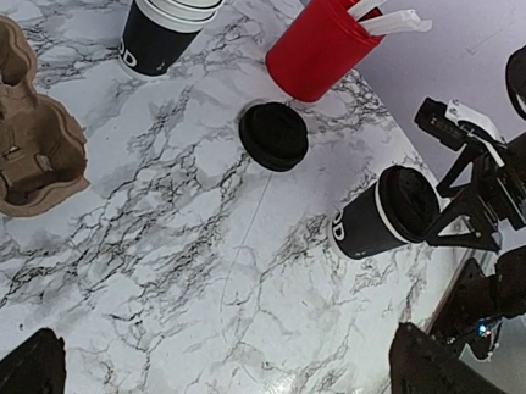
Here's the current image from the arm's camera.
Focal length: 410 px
Relative distance to fingertips: is the black lid at (272,133) or the brown pulp cup carrier closer? the brown pulp cup carrier
